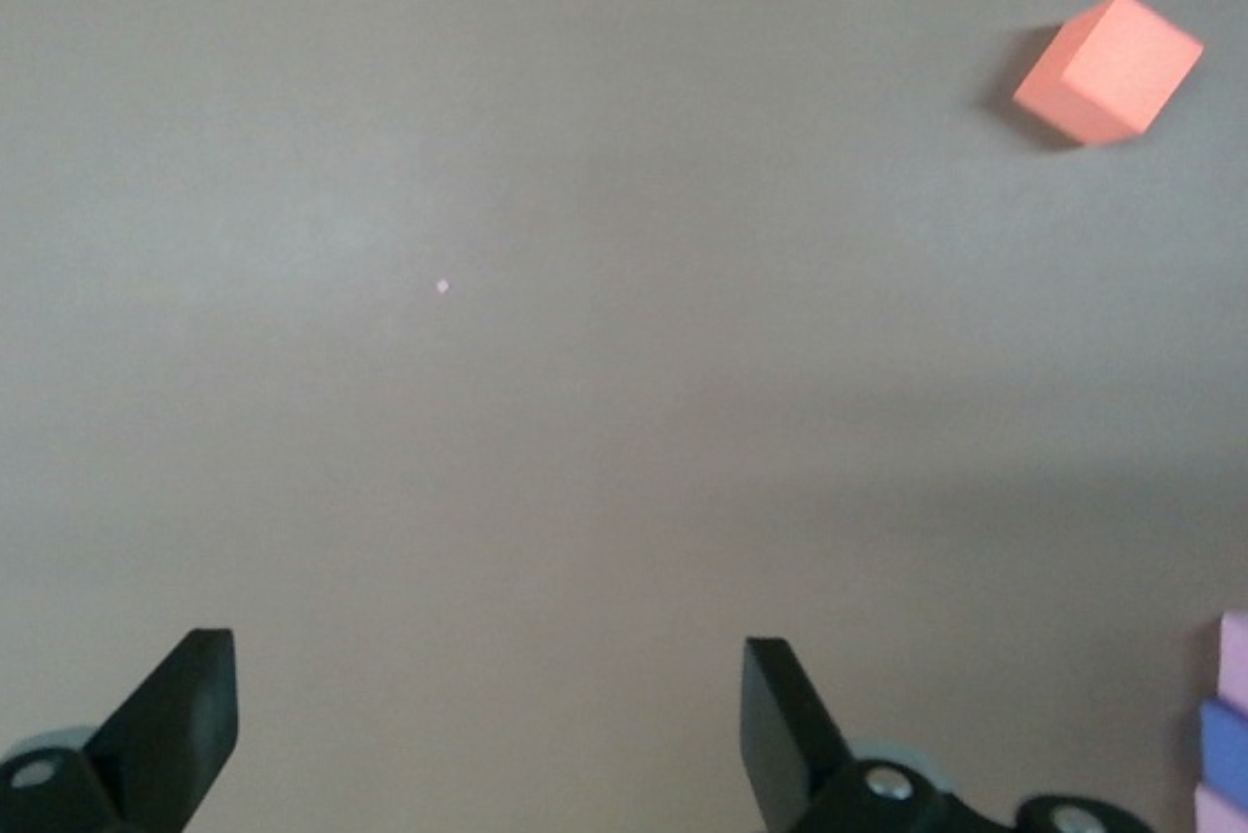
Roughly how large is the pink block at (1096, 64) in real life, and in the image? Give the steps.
True size ≈ 7.8 cm
Opposite edges: (1057, 36), (1160, 109)
Apparent size = √((1160 - 1057)² + (109 - 36)²) = 126 px
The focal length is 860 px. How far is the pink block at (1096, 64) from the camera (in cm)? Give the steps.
Depth = focal length × true size / apparent size = 860 × 7.8 / 126 = 53.2 cm
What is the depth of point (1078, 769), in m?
0.616
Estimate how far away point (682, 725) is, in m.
0.627
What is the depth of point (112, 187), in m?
0.617
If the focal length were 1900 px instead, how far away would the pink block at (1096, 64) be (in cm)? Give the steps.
Depth = focal length × true size / apparent size = 1900 × 7.8 / 126 = 117.6 cm
